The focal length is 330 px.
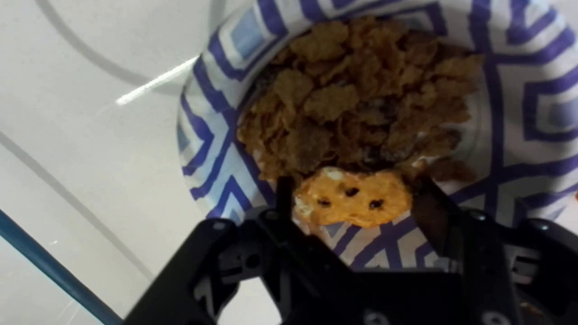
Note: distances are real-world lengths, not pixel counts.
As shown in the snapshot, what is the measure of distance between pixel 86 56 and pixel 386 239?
6.78 inches

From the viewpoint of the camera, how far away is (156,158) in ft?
0.62

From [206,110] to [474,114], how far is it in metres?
0.11

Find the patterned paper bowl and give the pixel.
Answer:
(212, 144)

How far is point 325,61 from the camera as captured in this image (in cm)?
12.9

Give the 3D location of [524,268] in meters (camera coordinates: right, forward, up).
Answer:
(0.080, 0.114, -0.036)

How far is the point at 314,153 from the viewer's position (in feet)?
0.47

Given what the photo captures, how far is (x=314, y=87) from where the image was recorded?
135 mm

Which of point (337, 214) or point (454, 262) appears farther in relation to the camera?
point (337, 214)

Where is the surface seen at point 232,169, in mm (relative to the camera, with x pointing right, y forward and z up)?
(-26, 150, -3)

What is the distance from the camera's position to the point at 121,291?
28.2cm

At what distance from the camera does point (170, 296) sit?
0.08m

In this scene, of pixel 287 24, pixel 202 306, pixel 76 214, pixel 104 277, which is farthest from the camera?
pixel 104 277

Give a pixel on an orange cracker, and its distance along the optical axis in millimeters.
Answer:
(361, 205), 158 millimeters

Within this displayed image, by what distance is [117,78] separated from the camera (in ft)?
0.53

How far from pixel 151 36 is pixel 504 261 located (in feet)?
0.51

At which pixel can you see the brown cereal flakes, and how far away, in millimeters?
[352,95], 132 millimeters

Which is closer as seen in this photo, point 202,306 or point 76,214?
point 202,306

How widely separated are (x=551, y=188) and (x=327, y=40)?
0.10 m

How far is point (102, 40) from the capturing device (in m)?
0.15
